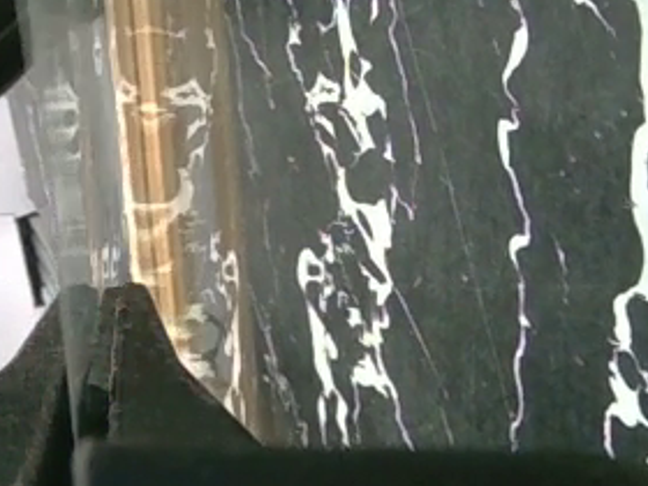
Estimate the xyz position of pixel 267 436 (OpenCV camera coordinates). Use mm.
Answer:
(-24, 76, 402)

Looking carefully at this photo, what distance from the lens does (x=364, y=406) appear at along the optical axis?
30.5cm

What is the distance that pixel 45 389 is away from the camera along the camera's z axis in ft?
0.312

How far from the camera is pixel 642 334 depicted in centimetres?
18.7

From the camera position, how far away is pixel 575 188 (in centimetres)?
19.2

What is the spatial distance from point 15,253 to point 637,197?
2.674 feet

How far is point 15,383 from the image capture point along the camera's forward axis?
9.7 cm

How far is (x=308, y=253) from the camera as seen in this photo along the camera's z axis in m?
0.311

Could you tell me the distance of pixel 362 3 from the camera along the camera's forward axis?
0.239 m

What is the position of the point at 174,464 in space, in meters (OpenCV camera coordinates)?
(-0.005, 0.008, 0.035)

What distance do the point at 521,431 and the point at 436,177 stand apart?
0.059m

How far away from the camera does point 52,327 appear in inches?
4.57

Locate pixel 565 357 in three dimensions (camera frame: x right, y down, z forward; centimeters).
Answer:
(4.6, 2.2, 20.9)

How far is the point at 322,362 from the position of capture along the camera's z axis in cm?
32.6

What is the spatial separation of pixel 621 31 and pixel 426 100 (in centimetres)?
6.3
